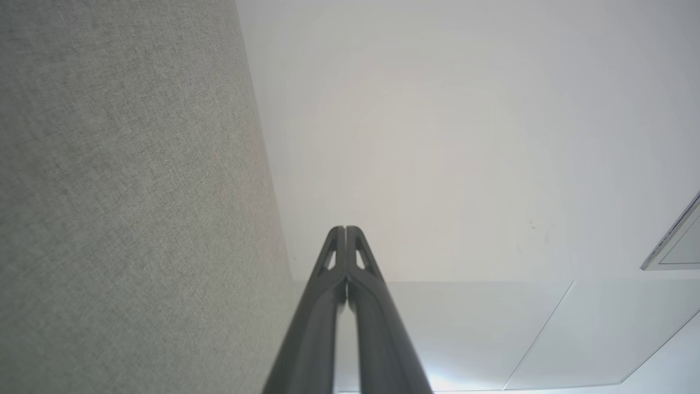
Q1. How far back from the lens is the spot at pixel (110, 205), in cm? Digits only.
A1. 14.2

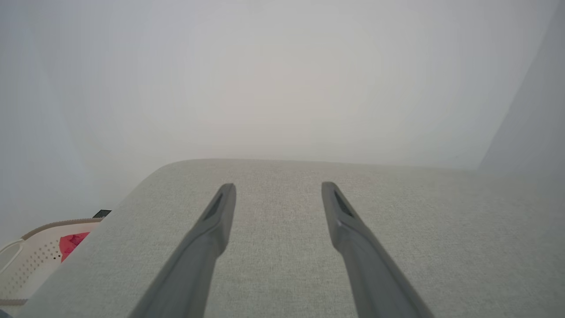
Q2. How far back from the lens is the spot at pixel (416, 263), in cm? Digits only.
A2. 25.0

